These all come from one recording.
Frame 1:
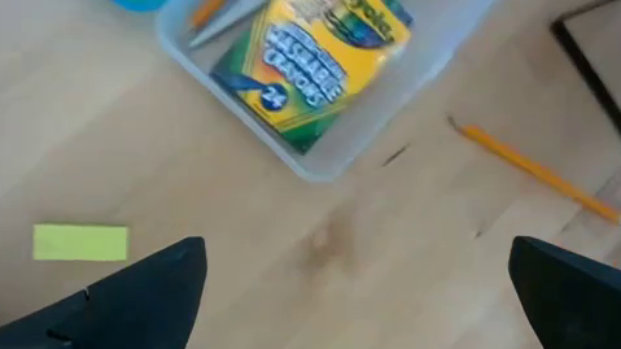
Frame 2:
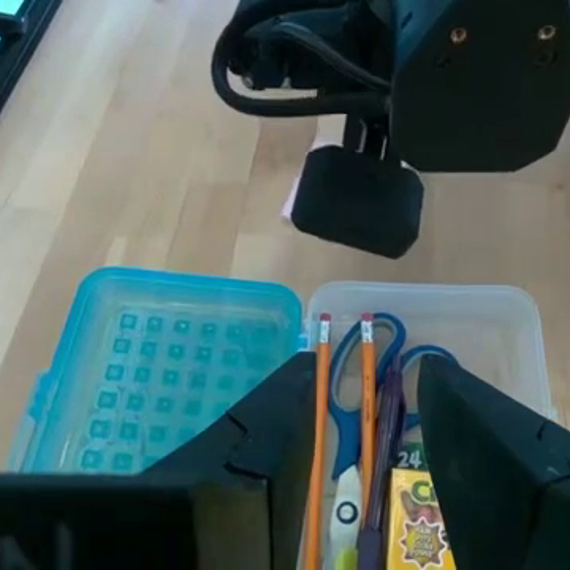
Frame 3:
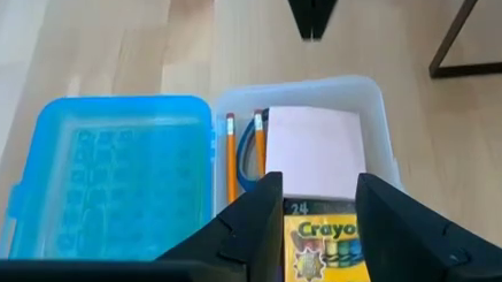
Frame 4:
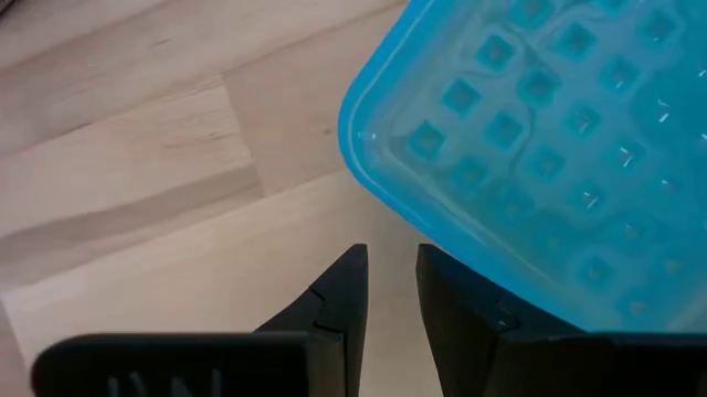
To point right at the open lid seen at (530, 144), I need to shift 1.9 inches to the right and 1.3 inches up.
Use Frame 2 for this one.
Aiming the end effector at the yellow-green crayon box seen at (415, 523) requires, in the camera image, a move down.
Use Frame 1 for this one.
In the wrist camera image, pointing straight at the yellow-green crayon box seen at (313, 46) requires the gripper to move up.
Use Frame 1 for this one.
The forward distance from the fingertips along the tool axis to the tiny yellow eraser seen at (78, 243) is 4.9 inches.
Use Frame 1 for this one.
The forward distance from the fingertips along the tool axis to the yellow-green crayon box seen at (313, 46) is 6.1 inches.
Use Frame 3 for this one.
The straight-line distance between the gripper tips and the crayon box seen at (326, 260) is 5.9 inches.
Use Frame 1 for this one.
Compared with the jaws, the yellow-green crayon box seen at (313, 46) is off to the left.
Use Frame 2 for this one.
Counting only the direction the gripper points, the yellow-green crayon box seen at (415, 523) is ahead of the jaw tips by 3.7 inches.
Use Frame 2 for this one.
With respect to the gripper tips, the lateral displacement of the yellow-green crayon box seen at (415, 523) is 1.3 inches to the right.
